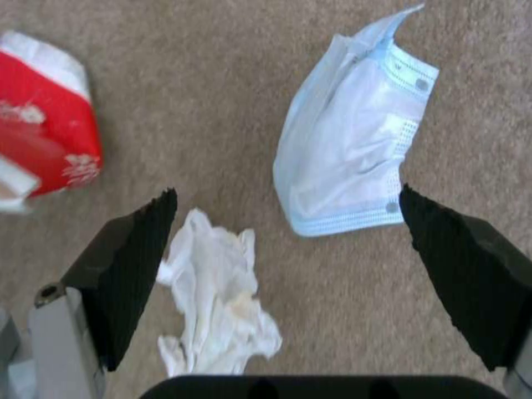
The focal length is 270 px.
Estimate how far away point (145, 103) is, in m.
0.196
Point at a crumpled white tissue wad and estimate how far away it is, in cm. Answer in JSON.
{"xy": [219, 294], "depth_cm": 17.0}
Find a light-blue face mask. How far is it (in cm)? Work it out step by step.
Location: (349, 160)
Opposite edges: (291, 102), (416, 132)
Size in the image = √((416 − 291)² + (132 − 102)²) = 129 px
True size ≈ 7.9 cm
Depth = focal length × true size ÷ size in the image = 270 × 7.9 ÷ 129 = 16.5 cm
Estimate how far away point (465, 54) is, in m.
0.175
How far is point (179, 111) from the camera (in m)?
0.194
